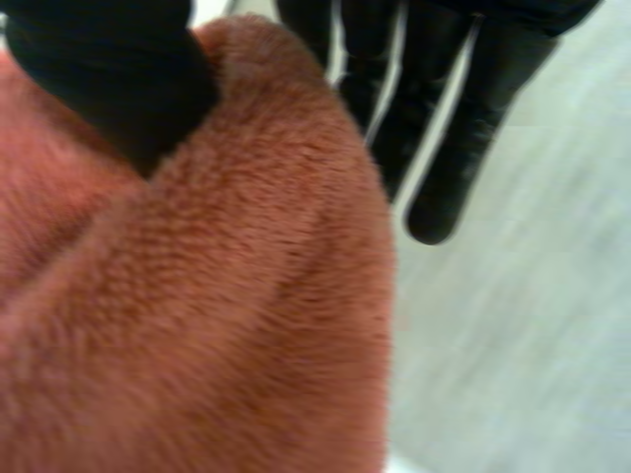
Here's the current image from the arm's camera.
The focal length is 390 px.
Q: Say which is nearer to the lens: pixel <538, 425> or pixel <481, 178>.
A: Pixel <538, 425>, it seems.
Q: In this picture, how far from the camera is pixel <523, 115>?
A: Its depth is about 54.2 cm.
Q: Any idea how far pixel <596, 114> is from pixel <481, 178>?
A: Approximately 16.1 cm.
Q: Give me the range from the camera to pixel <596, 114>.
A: Depth: 50.4 cm.
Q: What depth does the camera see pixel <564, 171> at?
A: Looks like 50.7 cm.
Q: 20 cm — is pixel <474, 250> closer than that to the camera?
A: no
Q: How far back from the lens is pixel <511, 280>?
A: The camera is 50.9 cm from pixel <511, 280>.
